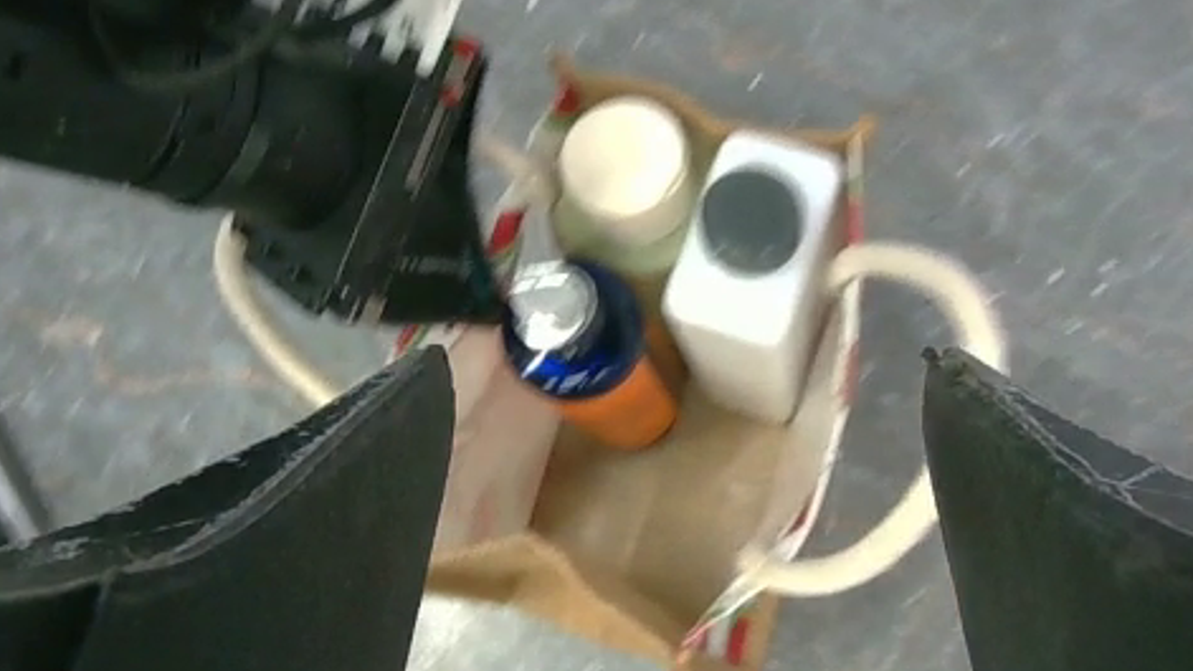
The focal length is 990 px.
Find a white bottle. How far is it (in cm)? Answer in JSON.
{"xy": [743, 300], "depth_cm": 34.1}
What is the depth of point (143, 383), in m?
0.529
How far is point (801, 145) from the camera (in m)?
0.369
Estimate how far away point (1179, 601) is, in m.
0.072
